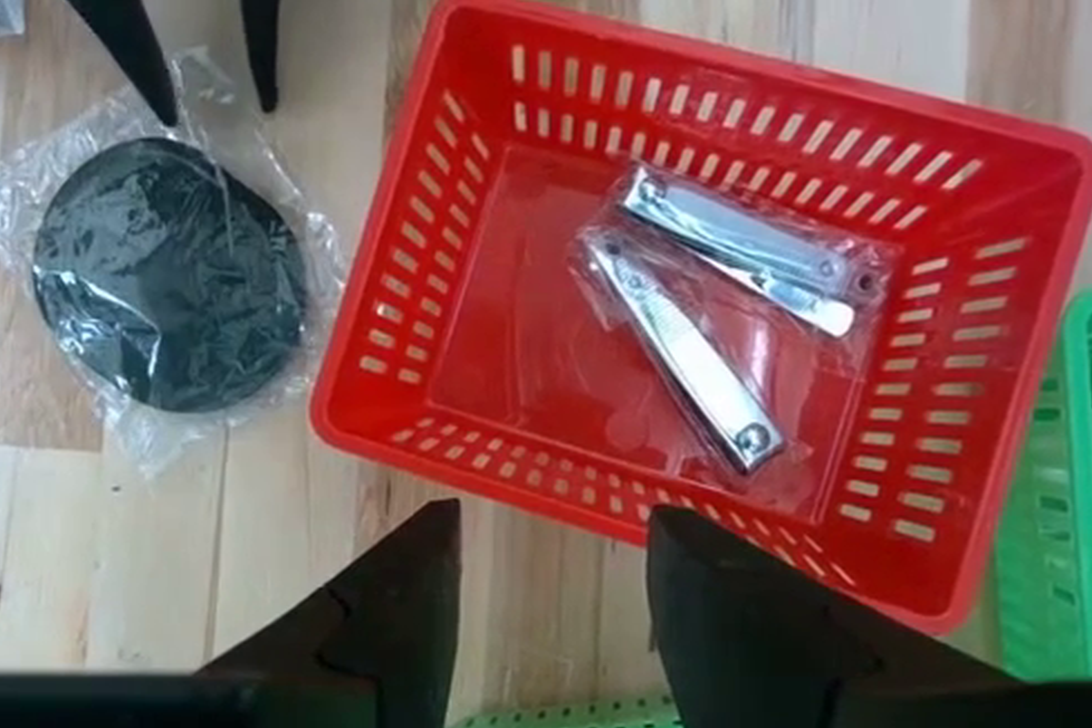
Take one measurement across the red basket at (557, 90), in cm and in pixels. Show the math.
True size ≈ 15.1 cm
Opposite edges: (377, 194), (1031, 391)
Apparent size = √((1031 - 377)² + (391 - 194)²) = 683 px
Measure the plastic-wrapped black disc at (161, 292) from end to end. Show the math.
True size ≈ 7.8 cm
Opposite edges: (100, 373), (243, 185)
Apparent size = √((243 - 100)² + (373 - 185)²) = 236 px
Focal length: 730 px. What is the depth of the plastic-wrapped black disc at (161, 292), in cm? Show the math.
Distance from the camera = focal length × true size / apparent size = 730 × 7.8 / 236 = 24.1 cm
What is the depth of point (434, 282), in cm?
20.7
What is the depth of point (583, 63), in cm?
17.9
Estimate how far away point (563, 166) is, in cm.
22.1
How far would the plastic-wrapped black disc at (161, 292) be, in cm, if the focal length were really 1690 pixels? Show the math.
Distance from the camera = focal length × true size / apparent size = 1690 × 7.8 / 236 = 55.9 cm
